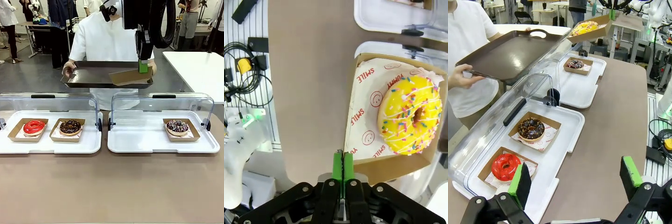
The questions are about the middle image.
Q1. quick q: the surface at <290, 25> farther from cam than the surface at <278, 156>? Yes or no?
A1. no

Q2. Is the gap between the camera and the surface at <283, 16> smaller than 90 centimeters? Yes or no?
A2. yes

Q3. Along the optical axis, what's the offset from the surface at <385, 34> to the surface at <255, 71>, in centimetres? Use a full sentence.
A3. Taking the surface at <385, 34> as the reference, the surface at <255, 71> is farther away by 20.1 centimeters.

Q4. If I'm looking through this camera, how far away is the surface at <338, 169>, in centimetres? Tell me briefly.
A4. The depth of the surface at <338, 169> is 11.7 centimeters.

